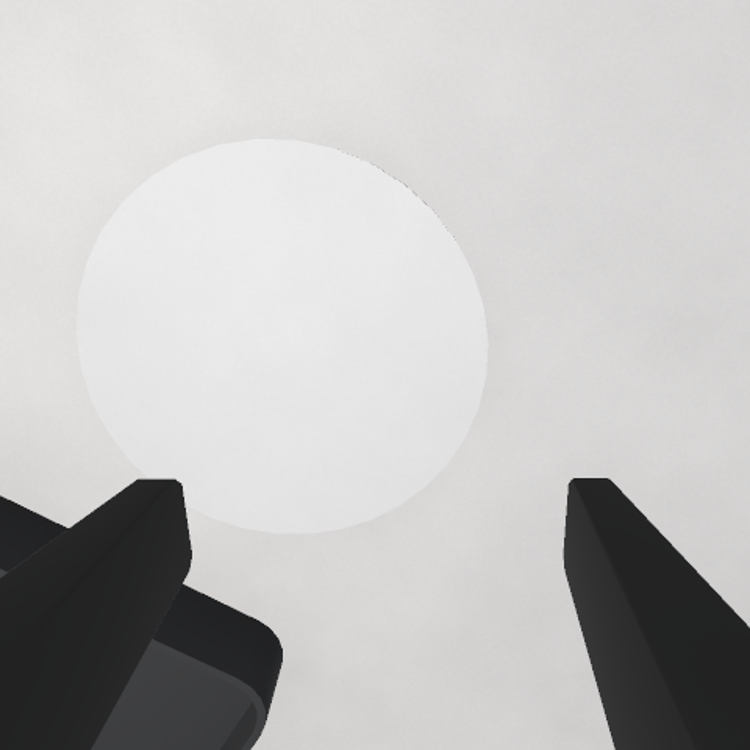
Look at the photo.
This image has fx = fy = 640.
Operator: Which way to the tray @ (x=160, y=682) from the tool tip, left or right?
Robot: left
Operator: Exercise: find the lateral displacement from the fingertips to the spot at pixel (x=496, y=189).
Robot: 0.024 m right
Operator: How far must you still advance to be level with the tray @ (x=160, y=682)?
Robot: 0.055 m
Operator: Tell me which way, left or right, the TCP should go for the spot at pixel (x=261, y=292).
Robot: left
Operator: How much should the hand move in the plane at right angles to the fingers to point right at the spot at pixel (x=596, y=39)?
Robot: 0.045 m right, then 0.080 m up
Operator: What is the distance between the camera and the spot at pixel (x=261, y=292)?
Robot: 0.151 m
